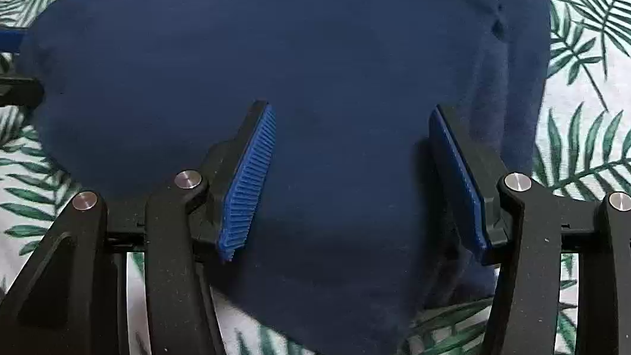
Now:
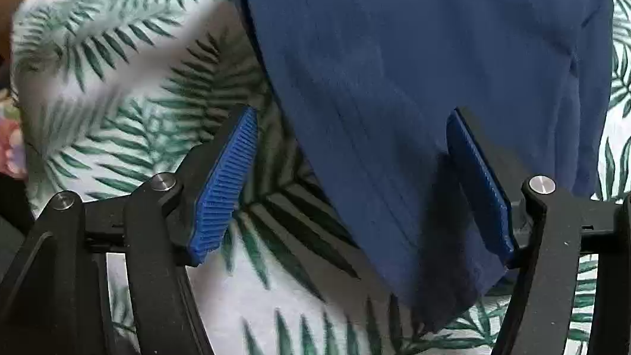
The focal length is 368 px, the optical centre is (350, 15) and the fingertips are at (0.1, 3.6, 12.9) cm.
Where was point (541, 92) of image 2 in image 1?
[455, 58]
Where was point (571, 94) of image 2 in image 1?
[494, 59]
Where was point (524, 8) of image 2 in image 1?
out of view
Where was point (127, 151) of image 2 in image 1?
[33, 159]
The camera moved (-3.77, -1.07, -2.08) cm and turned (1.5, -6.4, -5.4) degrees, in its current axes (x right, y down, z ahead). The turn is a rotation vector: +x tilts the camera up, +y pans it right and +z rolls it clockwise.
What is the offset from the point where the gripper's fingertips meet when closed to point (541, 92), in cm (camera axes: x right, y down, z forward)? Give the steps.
Same point in image 1: (455, 58)
Lens distortion: too large to triangulate
Estimated depth ≈ 16.1 cm
Right of the camera ≈ 9.5 cm
Down from the camera ≈ 3.8 cm
From the fingertips = (right, down, depth) - fingertips = (9.5, 3.8, 16.1) - (0.1, 3.6, 12.9) = (9.4, 0.2, 3.2) cm
Between the fingers? no
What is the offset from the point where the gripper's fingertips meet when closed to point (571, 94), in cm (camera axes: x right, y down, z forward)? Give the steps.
Same point in image 1: (494, 59)
Lens distortion: too large to triangulate
Estimated depth ≈ 16.1 cm
Right of the camera ≈ 11.4 cm
Down from the camera ≈ 4.1 cm
From the fingertips = (right, down, depth) - fingertips = (11.4, 4.1, 16.1) - (0.1, 3.6, 12.9) = (11.3, 0.5, 3.2) cm
Between the fingers? no
